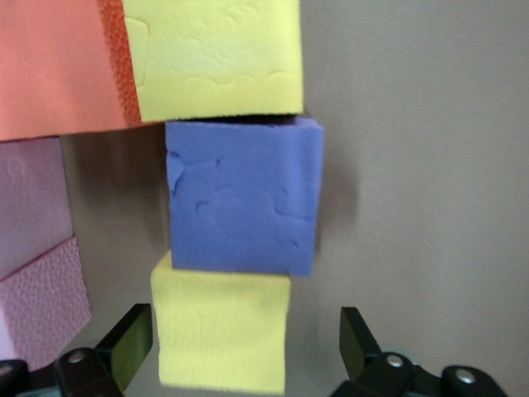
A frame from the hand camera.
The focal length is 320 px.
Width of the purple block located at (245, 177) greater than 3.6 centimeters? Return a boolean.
true

